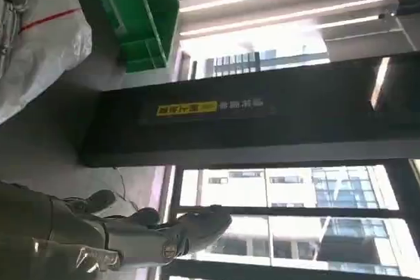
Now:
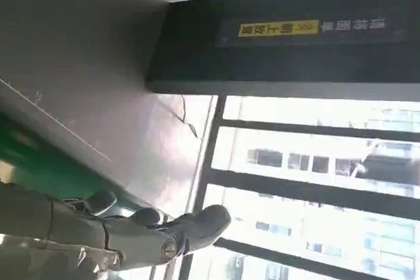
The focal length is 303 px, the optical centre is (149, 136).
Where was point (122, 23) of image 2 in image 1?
[53, 106]
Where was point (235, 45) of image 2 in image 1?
[154, 122]
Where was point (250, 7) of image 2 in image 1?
[164, 92]
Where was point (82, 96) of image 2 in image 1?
[7, 165]
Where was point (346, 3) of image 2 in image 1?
[236, 87]
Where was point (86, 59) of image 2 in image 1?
[14, 133]
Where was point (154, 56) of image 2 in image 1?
[87, 135]
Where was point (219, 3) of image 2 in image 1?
[142, 91]
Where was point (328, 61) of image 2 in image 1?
[225, 130]
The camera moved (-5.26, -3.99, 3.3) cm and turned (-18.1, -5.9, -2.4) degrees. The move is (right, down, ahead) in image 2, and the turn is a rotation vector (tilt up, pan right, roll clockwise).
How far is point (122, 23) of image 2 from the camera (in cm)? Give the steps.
Match in image 1: (53, 106)
Lens distortion: small
With the camera's turn undone = (53, 106) rotated by (18.1, 5.9, 2.4) degrees = (83, 1)
Shift in x = 83 − 122 = -39 px
Pixels from centre = 83 − 149 = -66 px
Depth = (focal length × move right − pixels from centre × move ahead) / shift = (303 × (-5.26) − (-66) × 3.3) / (-39) = (-1593.78 − (-217.8)) / (-39) = -1375.98 / (-39) = 35.3 cm
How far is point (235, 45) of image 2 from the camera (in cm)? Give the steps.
Match in image 1: (154, 122)
Lens distortion: small
With the camera's turn undone = (154, 122) rotated by (18.1, 5.9, 2.4) degrees = (190, 22)
Shift in x = 190 − 235 = -45 px
Pixels from centre = 190 − 149 = 41 px
Depth = (focal length × move right − pixels from centre × move ahead) / shift = (303 × (-5.26) − 41 × 3.3) / (-45) = (-1593.78 − 135.3) / (-45) = -1729.08 / (-45) = 38.4 cm
